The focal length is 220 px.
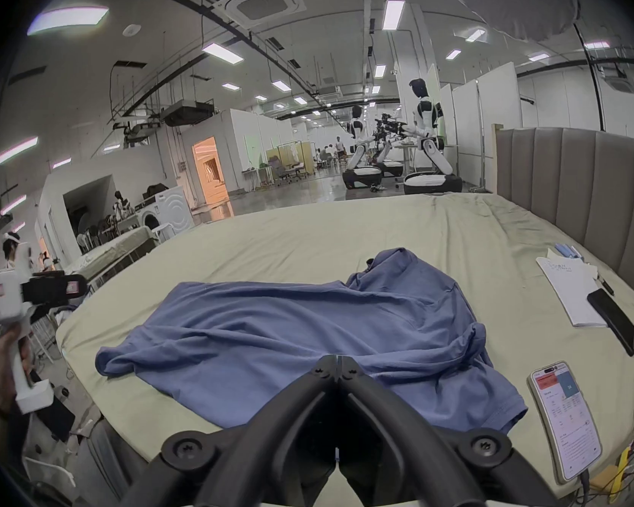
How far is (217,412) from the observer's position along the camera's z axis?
0.645 ft

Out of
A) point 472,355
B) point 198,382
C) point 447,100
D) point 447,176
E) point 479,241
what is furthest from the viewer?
point 447,100

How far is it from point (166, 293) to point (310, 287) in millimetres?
442

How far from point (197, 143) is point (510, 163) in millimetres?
8757

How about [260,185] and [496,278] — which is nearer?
[496,278]

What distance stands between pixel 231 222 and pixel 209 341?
965 millimetres

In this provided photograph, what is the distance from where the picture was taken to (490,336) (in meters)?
0.217

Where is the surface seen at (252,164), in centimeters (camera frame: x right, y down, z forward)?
(-236.7, -326.2, 733.0)

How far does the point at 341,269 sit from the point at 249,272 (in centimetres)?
23.5

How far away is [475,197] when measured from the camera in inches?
32.16

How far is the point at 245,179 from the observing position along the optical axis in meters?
7.063

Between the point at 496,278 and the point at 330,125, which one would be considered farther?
the point at 330,125

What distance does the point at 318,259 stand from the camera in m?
0.526

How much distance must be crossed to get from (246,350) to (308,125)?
846.2 centimetres

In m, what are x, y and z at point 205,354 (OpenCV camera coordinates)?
(-0.174, 0.150, 0.281)

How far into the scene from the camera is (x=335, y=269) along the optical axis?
1.530ft

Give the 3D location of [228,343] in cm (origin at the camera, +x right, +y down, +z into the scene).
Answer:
(-13.9, 13.5, 29.7)

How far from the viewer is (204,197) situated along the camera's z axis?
7.314m

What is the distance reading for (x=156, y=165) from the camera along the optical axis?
234.09 inches

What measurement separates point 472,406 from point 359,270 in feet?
1.092

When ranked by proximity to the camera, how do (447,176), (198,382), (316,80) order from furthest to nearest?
(316,80) → (447,176) → (198,382)

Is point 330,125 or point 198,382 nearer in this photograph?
point 198,382

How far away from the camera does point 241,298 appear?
0.419 meters
